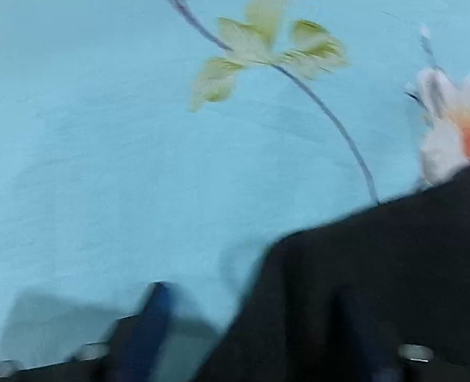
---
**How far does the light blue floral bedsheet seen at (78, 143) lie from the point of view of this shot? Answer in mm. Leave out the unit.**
128

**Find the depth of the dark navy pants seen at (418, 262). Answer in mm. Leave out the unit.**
140

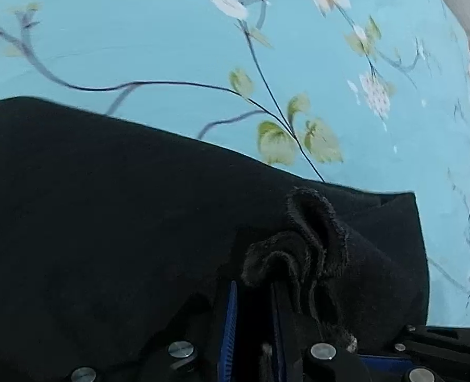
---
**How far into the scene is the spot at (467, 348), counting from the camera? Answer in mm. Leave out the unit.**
140

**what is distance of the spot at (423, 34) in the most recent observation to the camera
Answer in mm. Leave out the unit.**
427

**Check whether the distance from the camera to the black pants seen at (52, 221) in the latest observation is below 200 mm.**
yep

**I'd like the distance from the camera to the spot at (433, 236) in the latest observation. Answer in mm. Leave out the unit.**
292

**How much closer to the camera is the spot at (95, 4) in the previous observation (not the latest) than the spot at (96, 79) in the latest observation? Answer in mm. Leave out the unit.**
22

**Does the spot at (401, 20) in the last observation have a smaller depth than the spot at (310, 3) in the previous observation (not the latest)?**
nope

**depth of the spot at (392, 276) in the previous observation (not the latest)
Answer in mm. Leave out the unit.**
136

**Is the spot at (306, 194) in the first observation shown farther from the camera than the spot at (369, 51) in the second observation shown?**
nope

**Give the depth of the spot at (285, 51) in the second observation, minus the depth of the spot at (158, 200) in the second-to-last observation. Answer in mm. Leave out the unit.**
101

